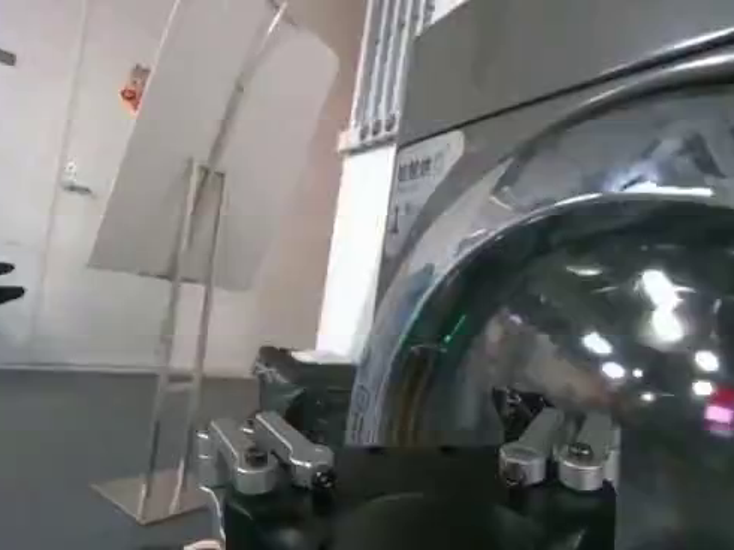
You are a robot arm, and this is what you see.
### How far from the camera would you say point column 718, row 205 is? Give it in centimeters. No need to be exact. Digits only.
25

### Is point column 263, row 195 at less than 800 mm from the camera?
No

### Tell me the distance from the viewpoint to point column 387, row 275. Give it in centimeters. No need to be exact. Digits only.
52

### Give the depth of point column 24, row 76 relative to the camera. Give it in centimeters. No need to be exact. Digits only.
270

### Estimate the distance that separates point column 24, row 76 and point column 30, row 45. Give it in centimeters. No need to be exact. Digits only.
18

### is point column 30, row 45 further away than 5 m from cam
No

